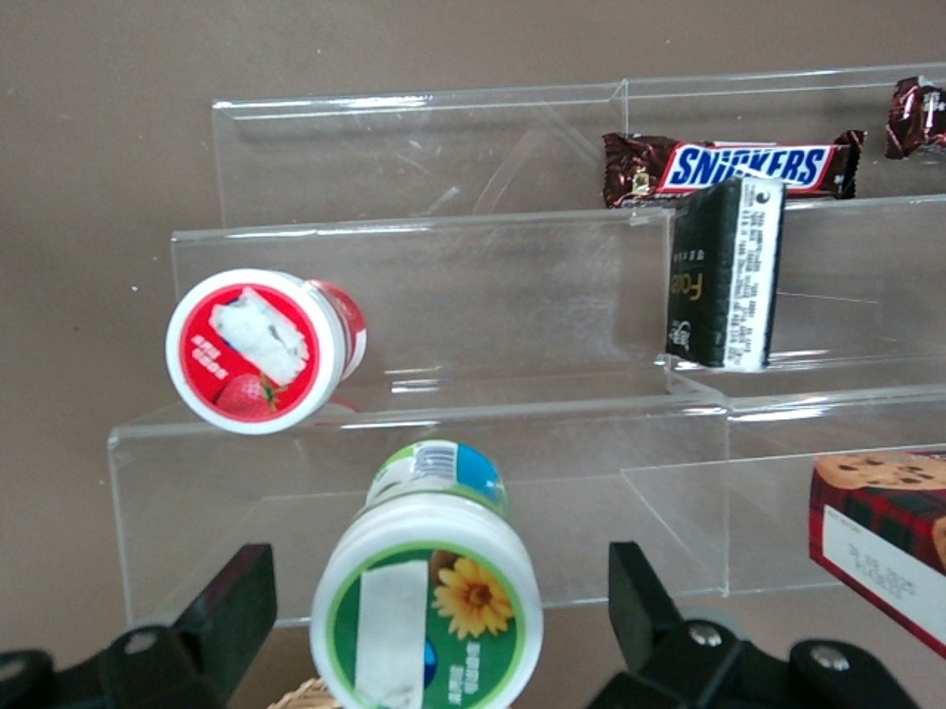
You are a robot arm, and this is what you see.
The green gum at [429, 600] is located 26mm from the end effector's fingertips.
